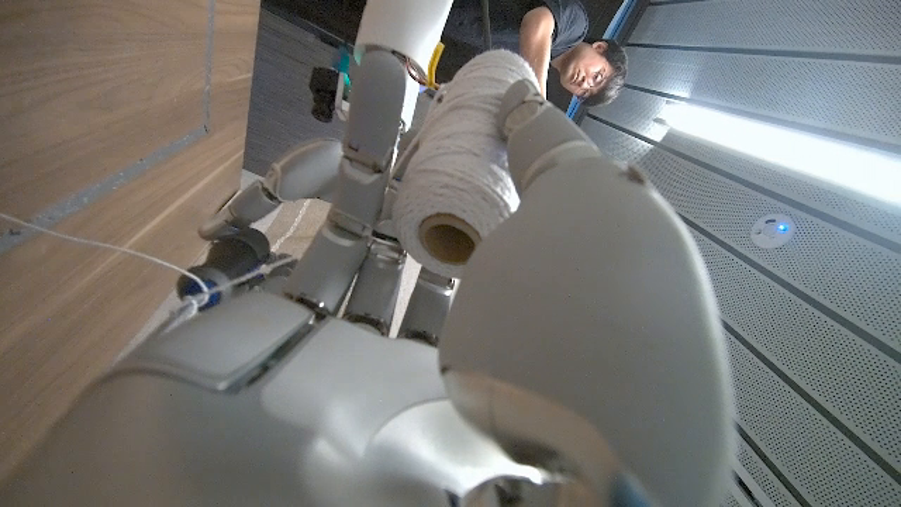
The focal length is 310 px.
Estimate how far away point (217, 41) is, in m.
0.556
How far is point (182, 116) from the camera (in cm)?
50.3
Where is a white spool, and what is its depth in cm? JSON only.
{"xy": [458, 197], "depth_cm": 10.2}
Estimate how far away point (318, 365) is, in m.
0.063
